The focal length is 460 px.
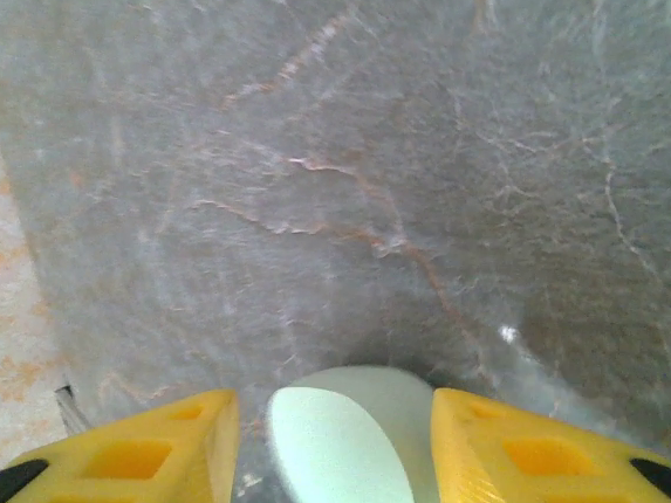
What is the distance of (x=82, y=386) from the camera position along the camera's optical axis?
0.43 metres

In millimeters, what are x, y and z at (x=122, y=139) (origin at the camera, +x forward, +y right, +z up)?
(204, -96, 50)

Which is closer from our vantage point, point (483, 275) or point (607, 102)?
point (607, 102)

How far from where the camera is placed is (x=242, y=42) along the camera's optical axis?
12.9 cm

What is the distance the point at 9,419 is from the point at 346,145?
0.59 metres

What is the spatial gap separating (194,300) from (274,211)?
0.265 ft

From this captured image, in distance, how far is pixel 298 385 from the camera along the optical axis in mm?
121

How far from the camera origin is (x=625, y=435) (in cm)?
9.0

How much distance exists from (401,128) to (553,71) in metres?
0.03

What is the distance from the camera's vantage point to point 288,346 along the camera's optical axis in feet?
0.53

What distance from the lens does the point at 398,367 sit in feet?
0.42

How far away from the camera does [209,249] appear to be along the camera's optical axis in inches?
7.10

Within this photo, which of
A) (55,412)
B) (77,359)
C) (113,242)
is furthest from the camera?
(55,412)

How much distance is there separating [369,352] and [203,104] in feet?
0.32

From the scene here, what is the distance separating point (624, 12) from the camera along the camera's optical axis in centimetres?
6.8

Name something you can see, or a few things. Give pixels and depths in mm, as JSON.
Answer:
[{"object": "pale mint case", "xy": [341, 441], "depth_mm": 112}]

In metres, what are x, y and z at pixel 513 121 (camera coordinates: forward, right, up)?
(0.085, 0.033, 0.025)

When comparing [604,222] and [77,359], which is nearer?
[604,222]
